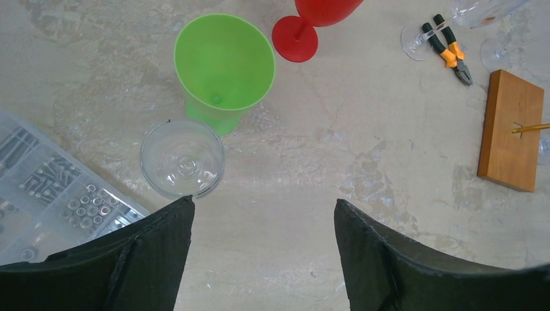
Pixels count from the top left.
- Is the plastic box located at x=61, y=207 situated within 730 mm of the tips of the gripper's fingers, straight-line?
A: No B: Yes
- B
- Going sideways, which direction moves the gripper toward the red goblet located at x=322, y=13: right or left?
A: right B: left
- A
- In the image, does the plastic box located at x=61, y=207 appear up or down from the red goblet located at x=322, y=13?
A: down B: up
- A
